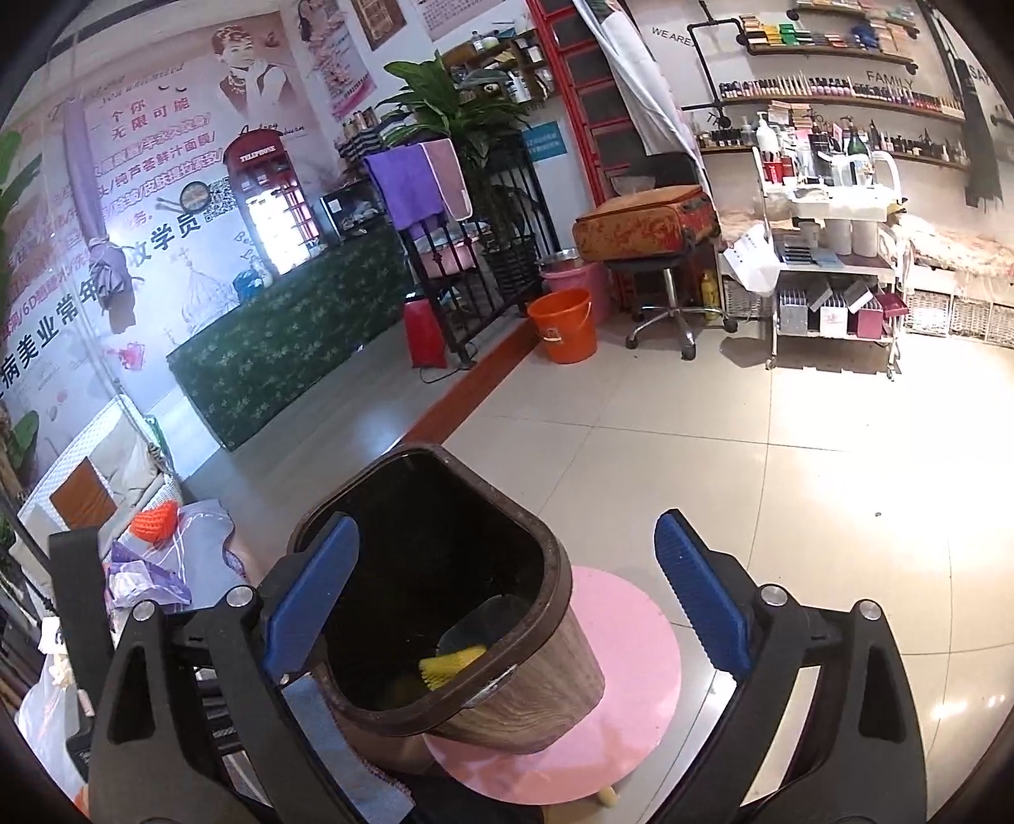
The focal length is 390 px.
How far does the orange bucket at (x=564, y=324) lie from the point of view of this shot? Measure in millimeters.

1563 mm

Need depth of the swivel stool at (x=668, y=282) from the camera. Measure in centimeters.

146.3 cm

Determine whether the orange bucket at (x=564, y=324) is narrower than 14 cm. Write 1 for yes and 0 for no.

0

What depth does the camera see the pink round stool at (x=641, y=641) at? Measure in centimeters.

42.0 cm

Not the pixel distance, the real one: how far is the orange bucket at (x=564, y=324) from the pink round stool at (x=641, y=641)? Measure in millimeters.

1316 mm

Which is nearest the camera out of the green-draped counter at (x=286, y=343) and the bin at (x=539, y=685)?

the bin

